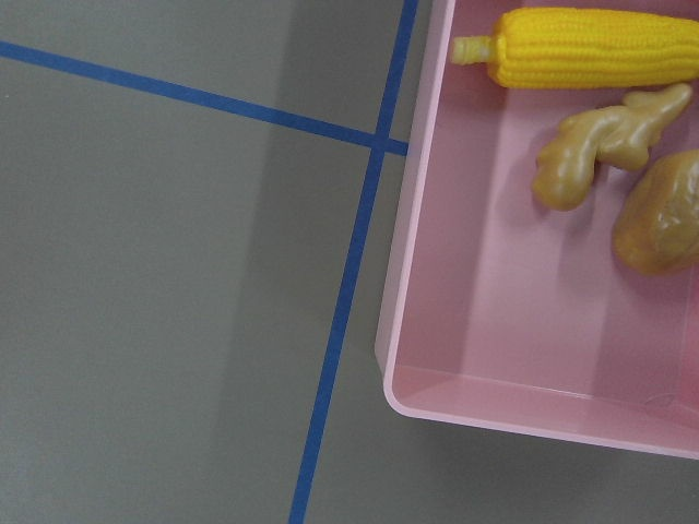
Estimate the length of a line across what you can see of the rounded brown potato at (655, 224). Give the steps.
Physical size ≈ 7.7 cm
Endpoints: (655, 162), (655, 274)
Apparent size = 274 - 162 = 112 px
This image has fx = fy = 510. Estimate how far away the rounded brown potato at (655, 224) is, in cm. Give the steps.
Distance from the camera = focal length * physical size / apparent size = 510 * 7.7 / 112 = 35.1 cm
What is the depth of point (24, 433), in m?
0.32
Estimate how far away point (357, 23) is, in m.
0.35
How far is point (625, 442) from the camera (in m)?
0.26
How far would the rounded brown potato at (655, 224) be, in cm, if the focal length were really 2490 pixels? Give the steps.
Distance from the camera = focal length * physical size / apparent size = 2490 * 7.7 / 112 = 171.2 cm
